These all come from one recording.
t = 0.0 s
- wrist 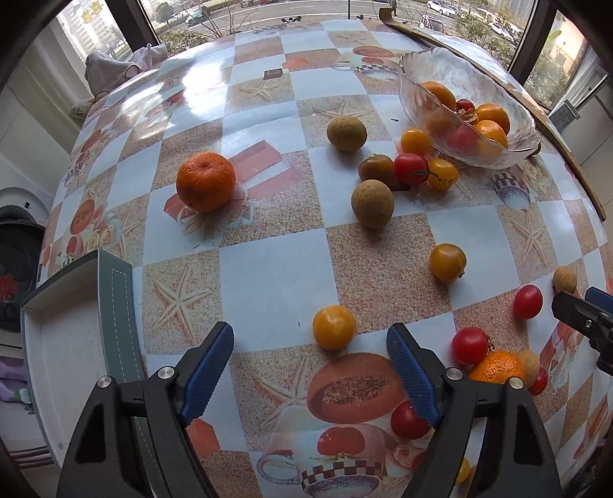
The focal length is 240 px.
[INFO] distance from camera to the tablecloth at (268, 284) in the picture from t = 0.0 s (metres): 0.131
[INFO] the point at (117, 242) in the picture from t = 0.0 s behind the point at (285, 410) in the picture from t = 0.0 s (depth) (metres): 0.038
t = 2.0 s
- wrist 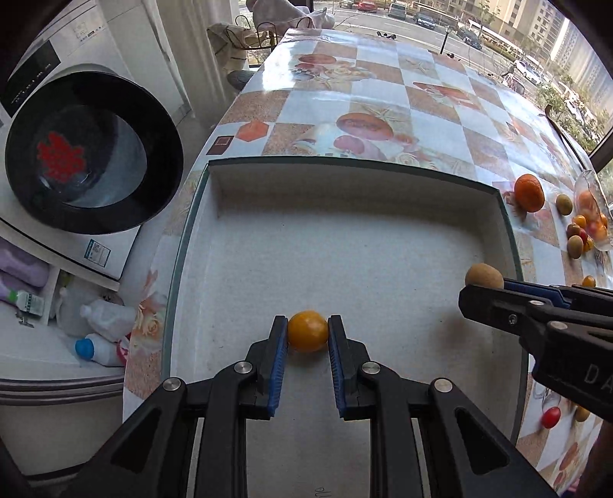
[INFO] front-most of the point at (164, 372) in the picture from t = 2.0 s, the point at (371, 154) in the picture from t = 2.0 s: point at (164, 372) in the picture from t = 2.0 s
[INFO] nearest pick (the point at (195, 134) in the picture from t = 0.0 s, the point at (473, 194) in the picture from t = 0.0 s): point at (473, 194) in the picture from t = 0.0 s
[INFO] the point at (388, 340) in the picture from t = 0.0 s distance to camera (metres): 0.113
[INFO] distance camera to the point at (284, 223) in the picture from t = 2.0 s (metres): 0.154
